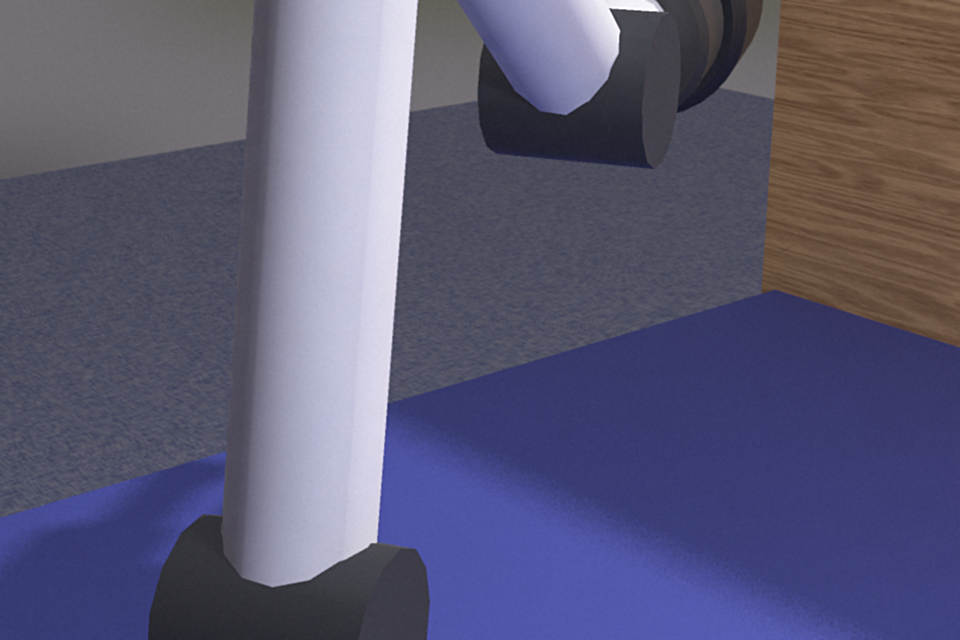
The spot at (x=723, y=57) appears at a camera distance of 71.1 cm.
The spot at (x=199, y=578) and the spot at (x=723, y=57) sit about 35.4 cm from each other.
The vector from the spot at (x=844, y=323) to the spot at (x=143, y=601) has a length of 53.3 cm.
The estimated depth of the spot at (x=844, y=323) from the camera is 110.8 cm.
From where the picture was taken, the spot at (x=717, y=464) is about 89.5 cm away.
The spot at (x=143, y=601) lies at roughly 75.0 cm from the camera.
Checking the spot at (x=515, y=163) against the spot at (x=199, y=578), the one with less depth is the spot at (x=199, y=578).
